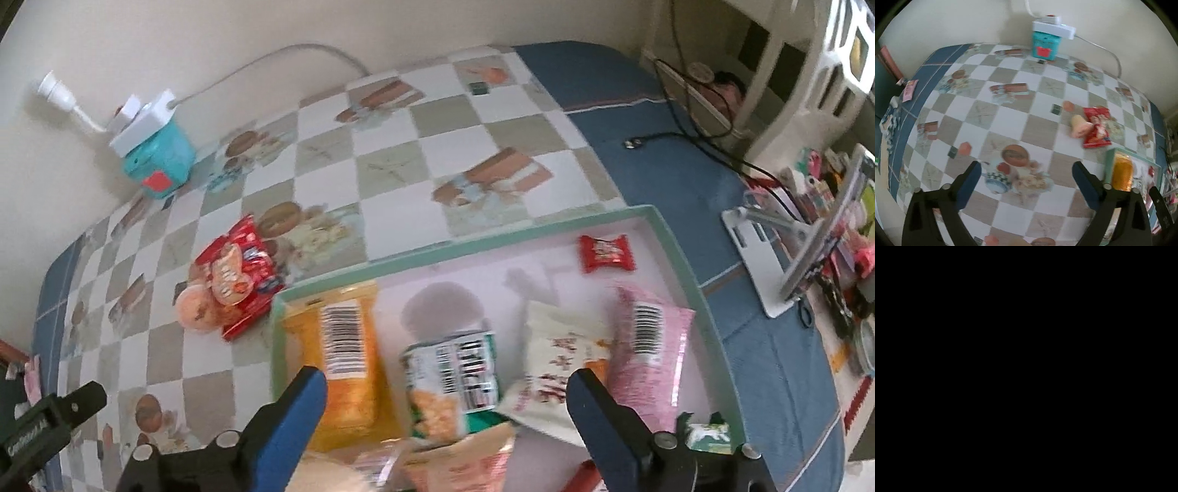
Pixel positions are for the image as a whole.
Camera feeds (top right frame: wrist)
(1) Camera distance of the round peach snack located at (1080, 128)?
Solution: 7.9in
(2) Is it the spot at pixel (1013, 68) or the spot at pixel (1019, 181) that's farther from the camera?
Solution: the spot at pixel (1013, 68)
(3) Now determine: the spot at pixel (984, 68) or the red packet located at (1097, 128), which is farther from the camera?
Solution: the spot at pixel (984, 68)
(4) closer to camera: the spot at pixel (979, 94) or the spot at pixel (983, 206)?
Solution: the spot at pixel (983, 206)
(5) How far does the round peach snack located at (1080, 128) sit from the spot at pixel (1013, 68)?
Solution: 9.3in
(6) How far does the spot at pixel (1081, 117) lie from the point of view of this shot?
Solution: 8.5in
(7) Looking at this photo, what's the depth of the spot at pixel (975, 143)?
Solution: 8.5in
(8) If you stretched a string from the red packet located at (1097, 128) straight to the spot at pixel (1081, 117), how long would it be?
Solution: 1.6in
